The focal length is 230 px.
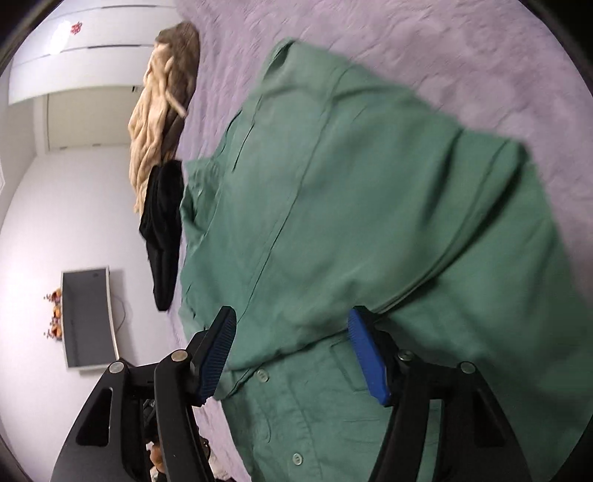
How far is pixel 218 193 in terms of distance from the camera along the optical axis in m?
0.272

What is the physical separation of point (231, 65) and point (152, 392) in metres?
0.395

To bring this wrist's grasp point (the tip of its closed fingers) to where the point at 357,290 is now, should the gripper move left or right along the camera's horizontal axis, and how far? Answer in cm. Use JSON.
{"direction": "right", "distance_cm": 3.5}

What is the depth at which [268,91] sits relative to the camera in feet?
0.517

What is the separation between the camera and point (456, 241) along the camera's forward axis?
0.079 m

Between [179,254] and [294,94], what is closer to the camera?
[294,94]

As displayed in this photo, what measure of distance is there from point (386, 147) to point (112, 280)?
180.3cm

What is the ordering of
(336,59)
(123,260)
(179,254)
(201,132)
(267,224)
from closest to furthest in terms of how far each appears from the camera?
(336,59) → (267,224) → (201,132) → (179,254) → (123,260)

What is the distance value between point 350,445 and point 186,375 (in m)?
0.141

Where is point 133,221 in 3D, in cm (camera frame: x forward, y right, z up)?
(158.3, -132.6, 25.4)

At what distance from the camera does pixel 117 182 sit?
5.351ft

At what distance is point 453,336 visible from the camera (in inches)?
3.18

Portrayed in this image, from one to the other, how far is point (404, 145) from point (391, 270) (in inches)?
2.37

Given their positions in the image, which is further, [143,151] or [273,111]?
[143,151]

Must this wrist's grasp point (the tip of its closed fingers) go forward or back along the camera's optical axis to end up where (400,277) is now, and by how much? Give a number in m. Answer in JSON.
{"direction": "back", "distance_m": 0.028}

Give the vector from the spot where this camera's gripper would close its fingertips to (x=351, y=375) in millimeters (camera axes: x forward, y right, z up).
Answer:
(2, 37, -44)

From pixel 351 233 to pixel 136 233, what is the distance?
193.5cm

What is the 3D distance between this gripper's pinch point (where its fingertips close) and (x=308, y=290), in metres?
0.026

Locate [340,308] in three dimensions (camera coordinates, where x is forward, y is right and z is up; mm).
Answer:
(133, 29, -34)

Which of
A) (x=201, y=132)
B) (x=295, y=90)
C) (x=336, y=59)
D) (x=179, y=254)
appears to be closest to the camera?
(x=336, y=59)

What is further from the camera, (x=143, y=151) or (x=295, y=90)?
(x=143, y=151)

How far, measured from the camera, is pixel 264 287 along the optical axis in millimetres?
193

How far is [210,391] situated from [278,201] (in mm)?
132

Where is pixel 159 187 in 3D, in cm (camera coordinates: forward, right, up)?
(44.8, -30.3, 14.7)

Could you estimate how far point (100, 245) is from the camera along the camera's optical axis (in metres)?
1.322

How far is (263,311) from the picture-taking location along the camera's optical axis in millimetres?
197

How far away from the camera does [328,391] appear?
146mm
